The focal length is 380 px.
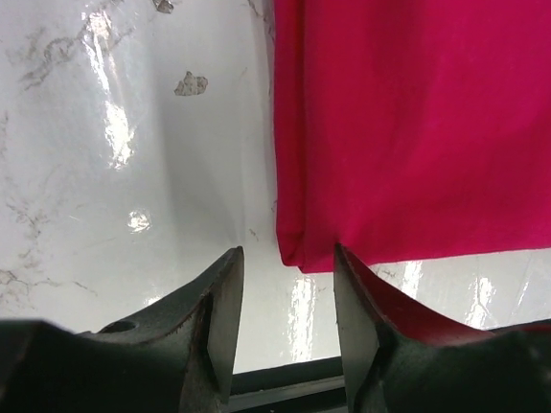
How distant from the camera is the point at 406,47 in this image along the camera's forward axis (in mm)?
122

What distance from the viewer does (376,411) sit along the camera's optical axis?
73 mm

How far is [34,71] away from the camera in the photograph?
0.117 metres

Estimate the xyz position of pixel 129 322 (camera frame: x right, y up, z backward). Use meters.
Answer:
(-0.030, -0.024, -0.078)

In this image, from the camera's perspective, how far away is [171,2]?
116 mm

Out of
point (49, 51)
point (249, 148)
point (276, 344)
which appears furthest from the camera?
point (276, 344)

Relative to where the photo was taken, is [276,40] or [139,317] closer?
[139,317]

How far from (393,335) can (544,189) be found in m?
0.134

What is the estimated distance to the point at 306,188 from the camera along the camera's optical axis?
0.139 m

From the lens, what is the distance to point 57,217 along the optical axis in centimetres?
13.8

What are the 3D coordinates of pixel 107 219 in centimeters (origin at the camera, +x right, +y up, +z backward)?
(-6.2, -0.5, -14.2)

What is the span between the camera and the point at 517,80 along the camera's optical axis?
13.7cm

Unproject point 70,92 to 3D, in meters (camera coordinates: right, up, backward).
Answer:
(-0.065, 0.036, -0.121)

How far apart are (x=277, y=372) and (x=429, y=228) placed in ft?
0.358

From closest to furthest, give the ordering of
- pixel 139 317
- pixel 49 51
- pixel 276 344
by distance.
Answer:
1. pixel 139 317
2. pixel 49 51
3. pixel 276 344

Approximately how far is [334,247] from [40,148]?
110mm

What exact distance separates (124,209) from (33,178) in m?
0.031

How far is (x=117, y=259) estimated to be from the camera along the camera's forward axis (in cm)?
14.9

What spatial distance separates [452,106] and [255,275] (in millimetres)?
104

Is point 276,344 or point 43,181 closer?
point 43,181

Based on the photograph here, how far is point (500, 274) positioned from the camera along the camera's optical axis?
196 millimetres

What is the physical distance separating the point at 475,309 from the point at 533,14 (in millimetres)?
148
